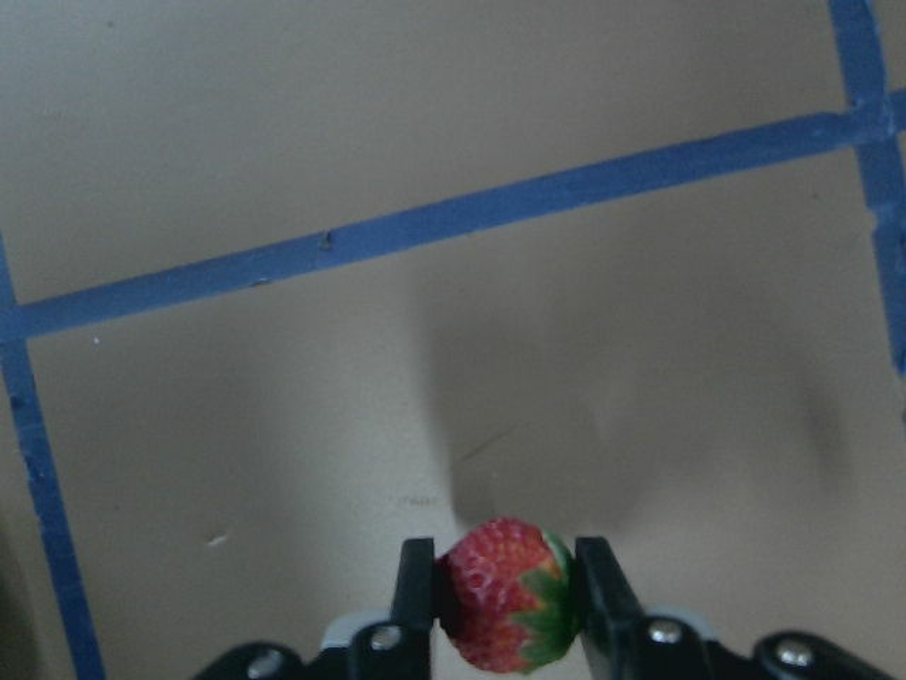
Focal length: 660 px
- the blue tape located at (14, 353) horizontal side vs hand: left
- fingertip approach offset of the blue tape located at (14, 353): 3.5 centimetres
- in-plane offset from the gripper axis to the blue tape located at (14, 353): 14.1 centimetres to the left; 5.1 centimetres up
